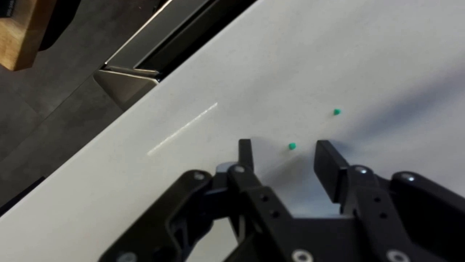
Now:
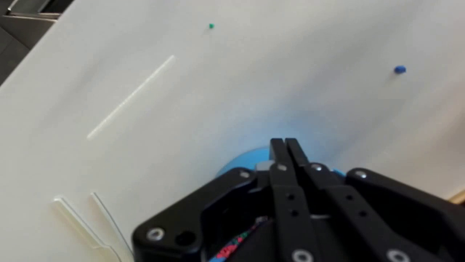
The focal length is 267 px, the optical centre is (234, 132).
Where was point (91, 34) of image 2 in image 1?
[188, 108]
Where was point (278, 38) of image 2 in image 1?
[428, 137]
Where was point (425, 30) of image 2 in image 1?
out of view
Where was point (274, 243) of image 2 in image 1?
on the gripper
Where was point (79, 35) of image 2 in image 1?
[174, 108]
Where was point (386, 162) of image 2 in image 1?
out of view
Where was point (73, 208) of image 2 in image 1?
out of view
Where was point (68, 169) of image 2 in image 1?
hidden
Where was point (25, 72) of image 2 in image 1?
[108, 140]
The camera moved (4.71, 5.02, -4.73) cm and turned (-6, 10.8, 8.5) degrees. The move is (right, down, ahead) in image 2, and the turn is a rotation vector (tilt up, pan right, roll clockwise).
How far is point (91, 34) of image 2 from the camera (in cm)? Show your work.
Same point in image 1: (188, 108)
Lens distortion: small
Without the rotation = (188, 108) rotated by (6, -10.8, -8.5) degrees = (127, 89)
Disparity in y = 89 - 34 = 55 px
Pixels from centre = 89 - 132 = -43 px
Depth = (focal length · move down - pixels from centre · move ahead) / disparity = (267 · 5.02 - (-43) · (-4.73)) / 55 = (1340.34 - 203.39) / 55 = 1136.95 / 55 = 20.7 cm
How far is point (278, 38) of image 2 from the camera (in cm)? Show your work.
Same point in image 1: (428, 137)
Lens distortion: small
Without the rotation = (428, 137) rotated by (6, -10.8, -8.5) degrees = (358, 87)
Disparity in x = 358 - 278 = 80 px
Pixels from centre = 358 - 234 = 124 px
Depth = (focal length · move right - pixels from centre · move ahead) / disparity = (267 · 4.71 - 124 · (-4.73)) / 80 = (1257.57 - (-586.52)) / 80 = 1844.09 / 80 = 23.1 cm
